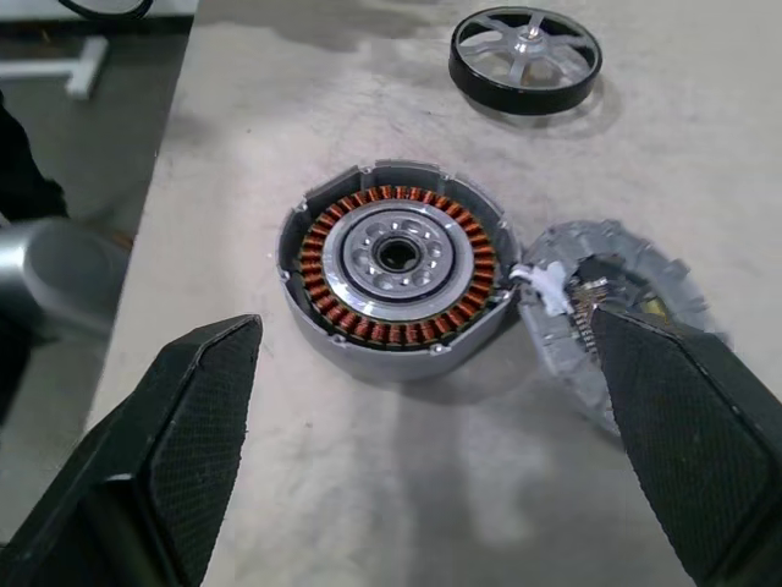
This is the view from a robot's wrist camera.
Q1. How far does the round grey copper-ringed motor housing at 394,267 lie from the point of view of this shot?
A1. 7.6 inches.

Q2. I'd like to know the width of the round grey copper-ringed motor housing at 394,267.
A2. 3.6 inches.

